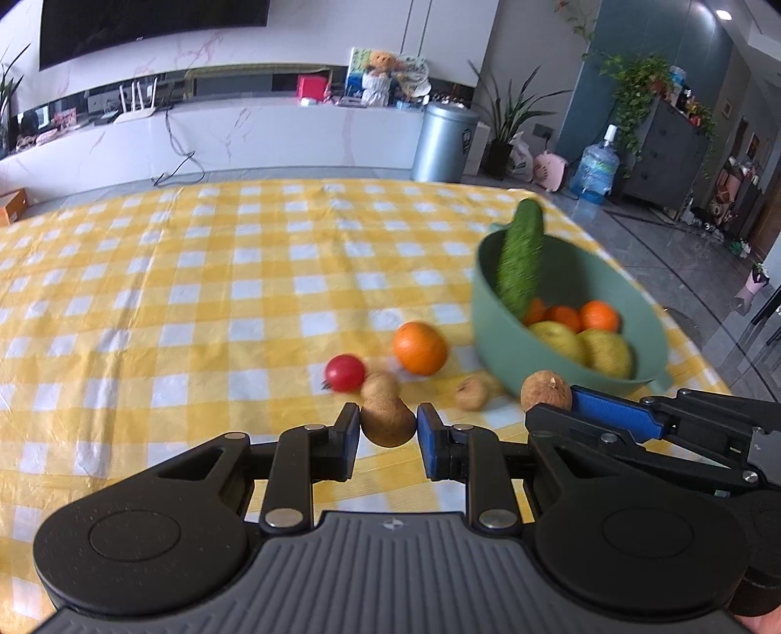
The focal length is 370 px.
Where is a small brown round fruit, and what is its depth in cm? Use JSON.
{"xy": [388, 426], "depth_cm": 13.7}
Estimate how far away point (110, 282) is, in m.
0.297
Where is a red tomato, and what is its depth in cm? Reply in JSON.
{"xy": [345, 373], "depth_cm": 25.6}
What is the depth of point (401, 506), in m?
0.210
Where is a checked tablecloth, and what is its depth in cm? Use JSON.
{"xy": [195, 292], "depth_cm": 31.1}
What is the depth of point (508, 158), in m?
1.945
